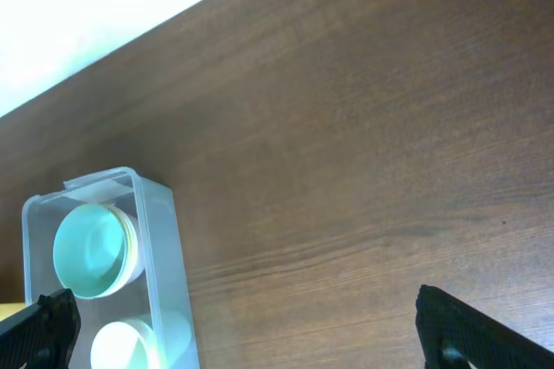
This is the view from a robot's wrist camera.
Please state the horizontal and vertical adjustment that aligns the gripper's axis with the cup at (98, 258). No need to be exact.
201 millimetres to the left, then 221 millimetres down

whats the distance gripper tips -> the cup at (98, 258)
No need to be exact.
434 millimetres

